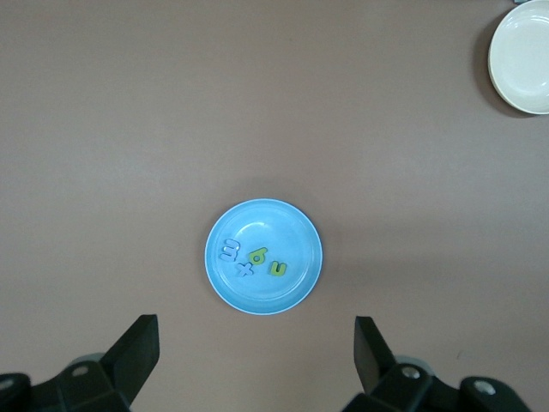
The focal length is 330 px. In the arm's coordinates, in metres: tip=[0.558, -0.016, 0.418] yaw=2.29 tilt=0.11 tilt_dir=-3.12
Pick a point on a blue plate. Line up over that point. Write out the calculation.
Blue plate: at (263, 248)
Where the gripper would land: (255, 244)
Offset right in the image ~ 0.015 m
Offset up in the image ~ -0.008 m
Image right, in the arm's axes = (cos(yaw), sin(yaw)) = (cos(2.29), sin(2.29)) = (-0.659, 0.752)
Image up, in the arm's axes = (-sin(yaw), cos(yaw)) = (-0.752, -0.659)
Move = offset right * image right + offset up * image up = 0.015 * (-0.659, 0.752) + (-0.008) * (-0.752, -0.659) = (-0.004, 0.017) m
Target = tip + move = (0.558, -0.016) + (-0.004, 0.017) = (0.554, 0.001) m
Length of the move = sqrt((-0.004)**2 + 0.017**2) = 0.017 m
Lined up already (within 0.02 m)? 0.017 < 0.02, so yes
